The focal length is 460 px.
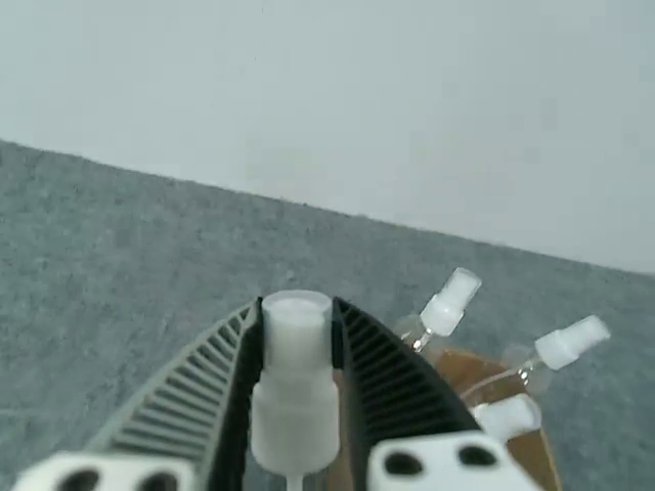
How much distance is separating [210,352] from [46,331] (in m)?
0.261

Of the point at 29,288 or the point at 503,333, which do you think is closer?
the point at 29,288

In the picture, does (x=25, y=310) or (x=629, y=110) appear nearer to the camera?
(x=25, y=310)

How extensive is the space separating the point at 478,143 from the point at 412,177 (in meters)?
0.074

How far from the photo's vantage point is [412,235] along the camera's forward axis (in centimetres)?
51.1

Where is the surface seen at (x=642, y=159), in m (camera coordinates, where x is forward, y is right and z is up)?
(0.489, 0.333, 0.096)

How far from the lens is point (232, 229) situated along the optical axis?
432 mm

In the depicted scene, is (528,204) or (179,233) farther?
(528,204)

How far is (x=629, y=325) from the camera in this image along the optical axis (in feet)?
1.672

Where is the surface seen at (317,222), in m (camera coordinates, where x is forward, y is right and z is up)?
(0.477, -0.010, 0.028)

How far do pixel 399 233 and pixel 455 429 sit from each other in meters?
0.430

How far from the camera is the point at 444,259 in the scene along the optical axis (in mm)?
499

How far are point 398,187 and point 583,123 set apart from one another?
190 mm

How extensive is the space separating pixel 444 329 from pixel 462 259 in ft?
0.745

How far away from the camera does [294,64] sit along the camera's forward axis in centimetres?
40.8

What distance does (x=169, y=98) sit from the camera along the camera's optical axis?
0.424m

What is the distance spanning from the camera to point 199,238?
0.411 m

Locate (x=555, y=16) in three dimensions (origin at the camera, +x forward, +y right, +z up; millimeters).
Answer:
(388, 191, 196)

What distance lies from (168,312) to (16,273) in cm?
10.9

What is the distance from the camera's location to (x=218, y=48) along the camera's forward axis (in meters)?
0.393

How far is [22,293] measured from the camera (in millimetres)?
323
